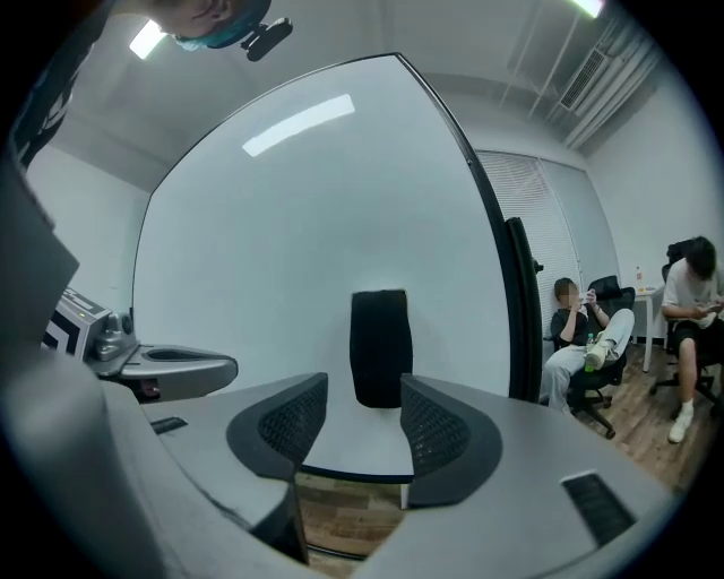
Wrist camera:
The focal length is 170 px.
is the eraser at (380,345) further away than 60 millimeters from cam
Yes

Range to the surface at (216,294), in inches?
Around 9.3 inches

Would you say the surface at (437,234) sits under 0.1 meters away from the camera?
No

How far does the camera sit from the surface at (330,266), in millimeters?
Around 198 millimeters

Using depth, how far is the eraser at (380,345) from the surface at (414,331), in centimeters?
Around 5.2 centimeters

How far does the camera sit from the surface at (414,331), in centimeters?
Around 17.4 centimeters

